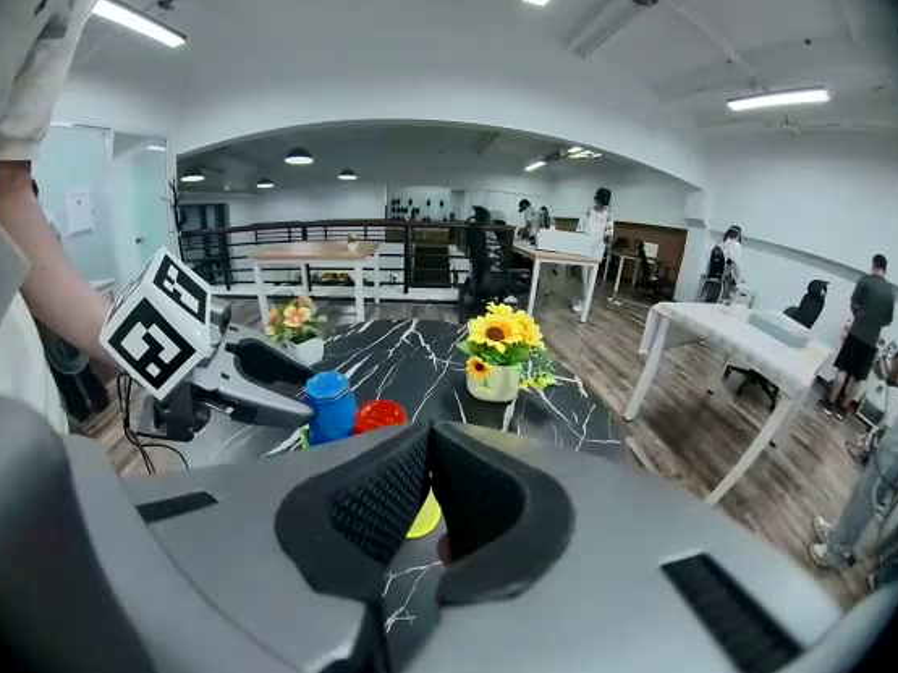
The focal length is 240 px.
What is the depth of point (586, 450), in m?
0.330
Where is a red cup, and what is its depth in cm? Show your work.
Position in the image: (381, 413)
Endpoints: (356, 419), (404, 408)
Size in the image = √((404 - 356)² + (419 - 408)²) = 49 px
Physical size ≈ 4.5 cm
Distance from the camera = focal length × physical size / size in the image = 240 × 4.5 / 49 = 22.0 cm
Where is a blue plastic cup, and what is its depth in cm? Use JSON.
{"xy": [330, 395], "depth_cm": 22.7}
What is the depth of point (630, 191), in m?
4.026
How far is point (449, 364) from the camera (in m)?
0.566
